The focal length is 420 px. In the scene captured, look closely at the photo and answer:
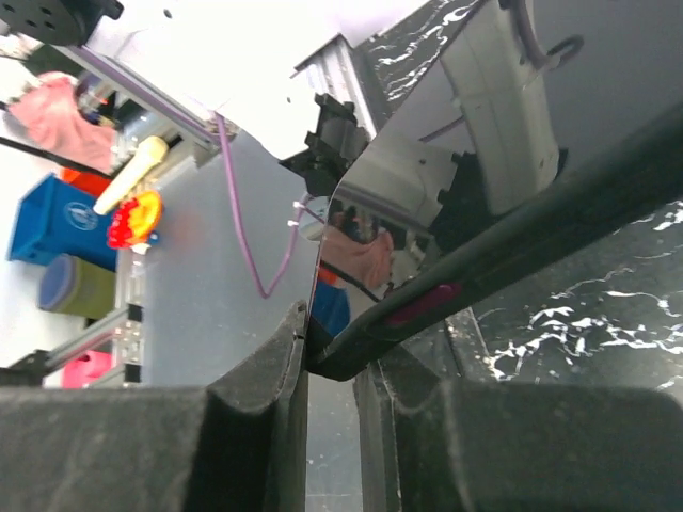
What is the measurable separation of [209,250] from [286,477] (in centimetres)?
66.4

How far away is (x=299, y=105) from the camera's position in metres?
0.401

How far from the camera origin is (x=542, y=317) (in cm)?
38.3

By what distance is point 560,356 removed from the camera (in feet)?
1.197

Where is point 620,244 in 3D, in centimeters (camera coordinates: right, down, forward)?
(24.7, -1.4, 36.8)

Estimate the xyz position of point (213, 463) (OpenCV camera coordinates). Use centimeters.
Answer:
(-1.1, 1.7, 3.6)

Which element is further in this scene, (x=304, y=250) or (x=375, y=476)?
(x=304, y=250)

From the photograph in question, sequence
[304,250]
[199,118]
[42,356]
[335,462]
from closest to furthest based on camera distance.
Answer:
[335,462] < [304,250] < [199,118] < [42,356]

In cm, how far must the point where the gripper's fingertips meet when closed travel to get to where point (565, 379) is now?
29.6

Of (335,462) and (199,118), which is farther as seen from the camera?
(199,118)

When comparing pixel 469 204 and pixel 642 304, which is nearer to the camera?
pixel 469 204

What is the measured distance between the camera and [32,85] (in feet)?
3.625

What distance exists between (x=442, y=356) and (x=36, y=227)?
222.6 cm

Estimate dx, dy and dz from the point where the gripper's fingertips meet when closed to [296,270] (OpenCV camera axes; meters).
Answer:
(-0.061, -0.006, 0.419)

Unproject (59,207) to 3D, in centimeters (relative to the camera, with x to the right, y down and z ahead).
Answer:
(-134.8, -25.1, 197.3)

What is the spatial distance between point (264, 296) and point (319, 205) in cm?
14.7

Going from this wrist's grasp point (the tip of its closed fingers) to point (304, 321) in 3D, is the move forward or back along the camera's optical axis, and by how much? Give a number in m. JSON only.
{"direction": "back", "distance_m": 0.025}

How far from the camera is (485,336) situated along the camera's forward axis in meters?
0.405

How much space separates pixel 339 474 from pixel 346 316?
15.87 inches

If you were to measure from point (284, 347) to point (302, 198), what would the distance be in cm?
51.2

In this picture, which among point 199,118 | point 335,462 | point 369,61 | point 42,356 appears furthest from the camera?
point 42,356

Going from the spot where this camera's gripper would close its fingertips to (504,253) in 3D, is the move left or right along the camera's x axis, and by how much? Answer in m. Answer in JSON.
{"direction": "right", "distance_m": 0.026}

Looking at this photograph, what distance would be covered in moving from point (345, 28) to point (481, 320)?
52.2cm

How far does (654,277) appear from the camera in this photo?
1.135 ft

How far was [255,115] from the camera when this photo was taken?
0.382 meters

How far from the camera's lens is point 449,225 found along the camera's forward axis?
0.077 metres

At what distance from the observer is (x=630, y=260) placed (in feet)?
1.181
